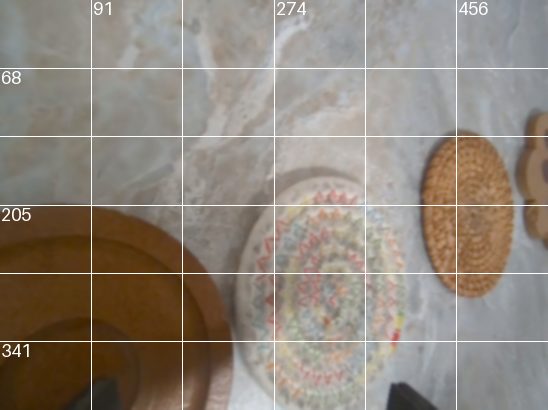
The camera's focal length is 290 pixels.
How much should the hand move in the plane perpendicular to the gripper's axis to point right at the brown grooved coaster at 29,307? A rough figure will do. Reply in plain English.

Jog 7 centimeters left and 3 centimeters up.

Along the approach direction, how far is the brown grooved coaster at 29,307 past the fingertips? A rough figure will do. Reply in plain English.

Approximately 1 centimeter.

